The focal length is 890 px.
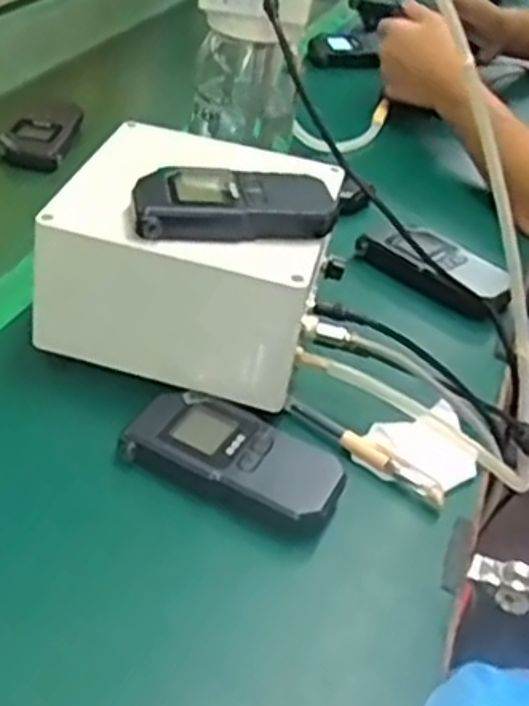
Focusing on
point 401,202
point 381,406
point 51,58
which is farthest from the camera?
point 51,58

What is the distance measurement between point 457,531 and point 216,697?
169 millimetres

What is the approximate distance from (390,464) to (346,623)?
10.5 cm

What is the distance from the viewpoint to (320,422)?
0.545 m

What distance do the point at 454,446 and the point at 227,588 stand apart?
167 millimetres

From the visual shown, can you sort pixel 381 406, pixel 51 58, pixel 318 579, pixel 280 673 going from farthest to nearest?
pixel 51 58 → pixel 381 406 → pixel 318 579 → pixel 280 673

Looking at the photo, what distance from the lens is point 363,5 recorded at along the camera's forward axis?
113.1cm

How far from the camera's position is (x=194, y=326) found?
0.502m

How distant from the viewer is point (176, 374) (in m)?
0.525

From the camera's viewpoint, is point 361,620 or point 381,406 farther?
point 381,406

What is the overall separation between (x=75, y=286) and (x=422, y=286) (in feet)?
0.961

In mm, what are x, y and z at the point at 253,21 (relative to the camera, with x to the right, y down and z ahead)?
(-7, -236, 618)

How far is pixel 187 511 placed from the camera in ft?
1.587

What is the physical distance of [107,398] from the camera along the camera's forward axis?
20.80 inches

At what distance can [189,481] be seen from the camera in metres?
0.487

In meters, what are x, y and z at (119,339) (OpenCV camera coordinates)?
(-0.084, -0.008, 0.514)

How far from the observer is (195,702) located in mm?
405

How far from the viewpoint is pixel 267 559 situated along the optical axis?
468mm

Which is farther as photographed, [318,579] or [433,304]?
[433,304]

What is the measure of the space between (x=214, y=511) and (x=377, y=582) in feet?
0.291

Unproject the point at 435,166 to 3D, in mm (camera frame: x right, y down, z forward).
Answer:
(168, -183, 880)

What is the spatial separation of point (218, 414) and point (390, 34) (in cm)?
54.8

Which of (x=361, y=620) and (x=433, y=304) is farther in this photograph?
(x=433, y=304)
